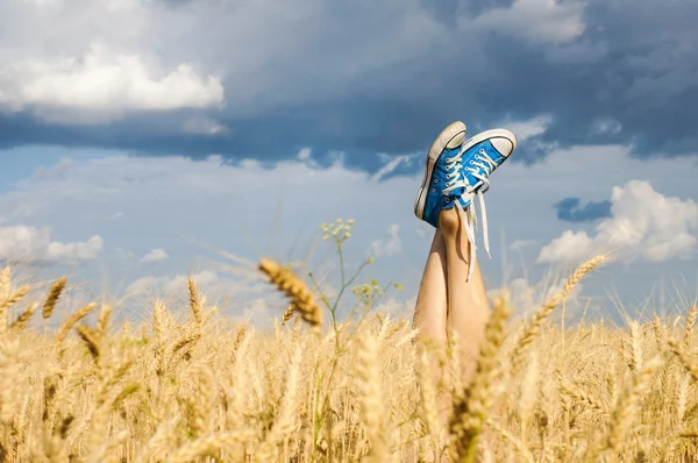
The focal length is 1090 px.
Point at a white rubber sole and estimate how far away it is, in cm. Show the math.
Position in the image: (432, 162)
Opposite edges: (414, 213), (456, 121)
Size in the image = √((456 − 414)² + (213 − 121)²) = 101 px
True size ≈ 22.0 cm
Depth = focal length × true size ÷ size in the image = 1090 × 22.0 ÷ 101 = 237.4 cm
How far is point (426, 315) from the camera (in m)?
2.119
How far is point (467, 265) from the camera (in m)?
2.127
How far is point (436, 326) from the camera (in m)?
2.097
